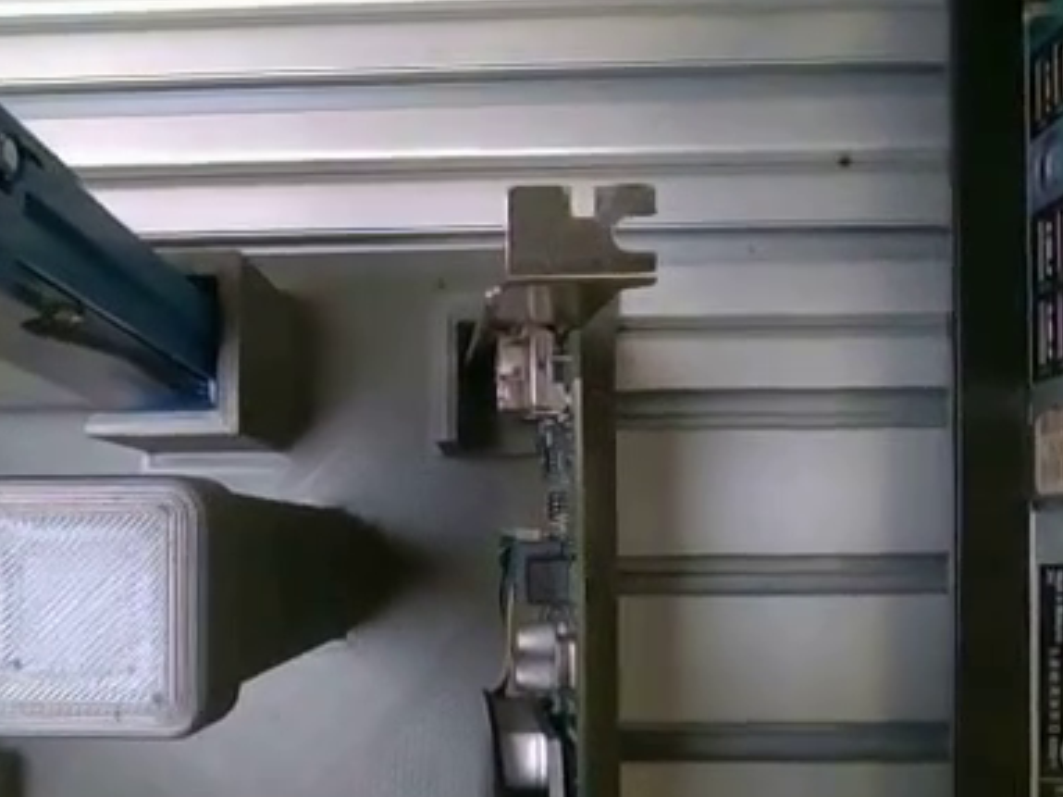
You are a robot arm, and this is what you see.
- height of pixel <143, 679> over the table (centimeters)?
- 14.6 cm
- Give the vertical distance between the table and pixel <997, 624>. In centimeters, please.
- 1.8 cm
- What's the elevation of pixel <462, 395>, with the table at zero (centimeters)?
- 4.4 cm
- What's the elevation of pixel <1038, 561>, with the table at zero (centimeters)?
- 1.9 cm
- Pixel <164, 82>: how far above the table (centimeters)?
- 0.0 cm
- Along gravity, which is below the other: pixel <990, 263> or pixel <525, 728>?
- pixel <990, 263>
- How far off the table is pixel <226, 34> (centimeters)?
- 0.0 cm
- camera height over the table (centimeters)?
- 26.2 cm
